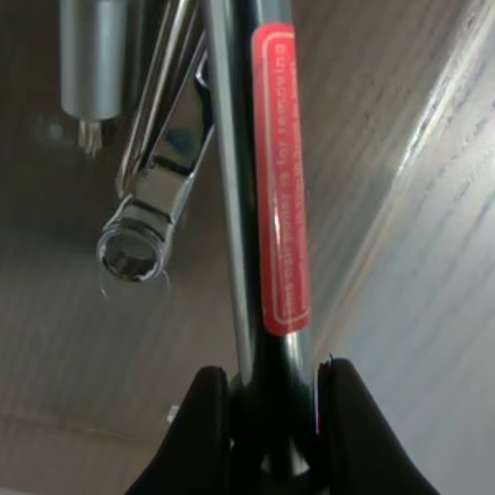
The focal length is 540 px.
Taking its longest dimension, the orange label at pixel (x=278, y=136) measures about 42 mm.
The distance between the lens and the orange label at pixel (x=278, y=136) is 70 mm.
